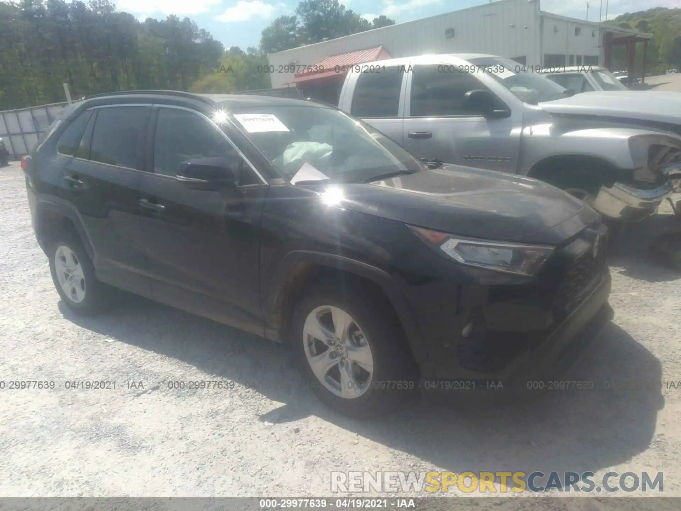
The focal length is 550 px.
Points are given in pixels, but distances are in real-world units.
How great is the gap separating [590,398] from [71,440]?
2982 mm

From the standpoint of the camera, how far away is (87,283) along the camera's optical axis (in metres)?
4.64

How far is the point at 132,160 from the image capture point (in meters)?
4.05

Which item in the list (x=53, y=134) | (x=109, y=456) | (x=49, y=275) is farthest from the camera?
(x=49, y=275)

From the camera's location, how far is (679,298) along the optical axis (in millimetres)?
4227

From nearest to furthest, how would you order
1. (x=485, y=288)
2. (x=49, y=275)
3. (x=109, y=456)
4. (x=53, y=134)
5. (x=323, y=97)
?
(x=485, y=288), (x=109, y=456), (x=53, y=134), (x=49, y=275), (x=323, y=97)

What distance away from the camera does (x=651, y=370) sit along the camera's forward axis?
3.33 m

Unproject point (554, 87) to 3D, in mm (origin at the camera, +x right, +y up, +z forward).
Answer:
(2357, 1853, 6035)

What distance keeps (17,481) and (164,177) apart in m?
2.01

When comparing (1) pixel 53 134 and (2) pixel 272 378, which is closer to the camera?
(2) pixel 272 378

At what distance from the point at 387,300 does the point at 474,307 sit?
466mm

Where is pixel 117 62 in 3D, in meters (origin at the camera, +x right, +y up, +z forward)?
(-14.79, 12.80, 36.31)

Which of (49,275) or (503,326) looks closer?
(503,326)

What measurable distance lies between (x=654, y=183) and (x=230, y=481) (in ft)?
13.8

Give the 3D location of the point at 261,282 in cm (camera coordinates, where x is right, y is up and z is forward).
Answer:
(-47, -16, 326)

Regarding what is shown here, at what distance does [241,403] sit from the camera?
3.38m

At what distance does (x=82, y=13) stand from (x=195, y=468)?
134ft

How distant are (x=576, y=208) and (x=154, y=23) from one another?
144 feet

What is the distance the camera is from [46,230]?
16.0 ft

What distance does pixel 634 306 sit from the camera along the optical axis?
13.7 feet

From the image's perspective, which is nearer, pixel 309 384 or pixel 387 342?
pixel 387 342

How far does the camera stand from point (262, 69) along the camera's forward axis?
44.7 feet

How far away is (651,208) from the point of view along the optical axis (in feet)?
15.1
